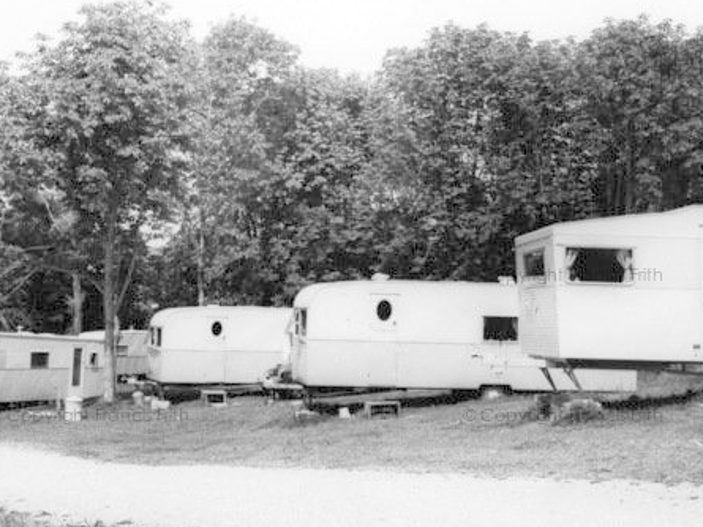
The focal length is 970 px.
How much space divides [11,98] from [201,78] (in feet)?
29.4

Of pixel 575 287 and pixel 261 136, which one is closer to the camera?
pixel 575 287

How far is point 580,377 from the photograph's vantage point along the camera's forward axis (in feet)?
72.9

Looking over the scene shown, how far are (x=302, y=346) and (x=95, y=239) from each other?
13748 mm

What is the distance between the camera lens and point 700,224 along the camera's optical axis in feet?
57.7

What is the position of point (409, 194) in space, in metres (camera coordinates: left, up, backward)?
(-2.01, 2.36, -33.43)

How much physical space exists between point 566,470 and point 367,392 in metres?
11.3

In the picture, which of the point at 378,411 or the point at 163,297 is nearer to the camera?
the point at 378,411

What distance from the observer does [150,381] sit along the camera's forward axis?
3105cm

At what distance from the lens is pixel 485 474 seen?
12.0m

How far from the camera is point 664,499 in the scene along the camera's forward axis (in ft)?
32.7

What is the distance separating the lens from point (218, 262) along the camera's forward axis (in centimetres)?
3719

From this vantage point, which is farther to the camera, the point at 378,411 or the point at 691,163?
the point at 691,163

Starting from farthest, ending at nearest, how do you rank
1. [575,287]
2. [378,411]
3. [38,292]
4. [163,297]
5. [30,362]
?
[38,292]
[163,297]
[30,362]
[378,411]
[575,287]

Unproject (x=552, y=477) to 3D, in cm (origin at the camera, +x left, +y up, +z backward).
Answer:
(-240, -257, -1161)

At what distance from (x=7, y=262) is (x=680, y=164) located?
33201mm

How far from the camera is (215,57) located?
127 ft

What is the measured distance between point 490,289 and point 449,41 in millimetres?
12865

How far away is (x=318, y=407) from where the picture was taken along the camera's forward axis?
2242 cm

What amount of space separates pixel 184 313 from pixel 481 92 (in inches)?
479

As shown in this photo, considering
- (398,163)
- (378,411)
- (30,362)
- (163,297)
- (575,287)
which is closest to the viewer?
(575,287)

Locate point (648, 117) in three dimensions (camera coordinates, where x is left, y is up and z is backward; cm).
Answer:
(-916, 451, -3000)

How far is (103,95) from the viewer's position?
29186mm
